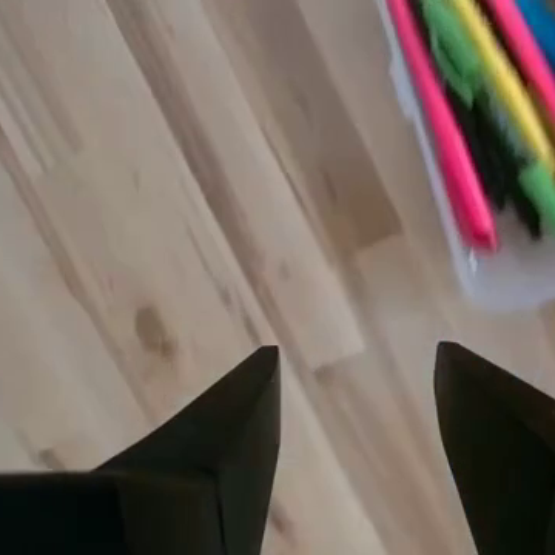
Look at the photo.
The pink pen at (461, 182): nearer than 87mm to the end effector's fingertips? (Y/N)
Answer: N
The yellow highlighter at (506, 82): nearer than 81mm to the end effector's fingertips? (Y/N)
Answer: N
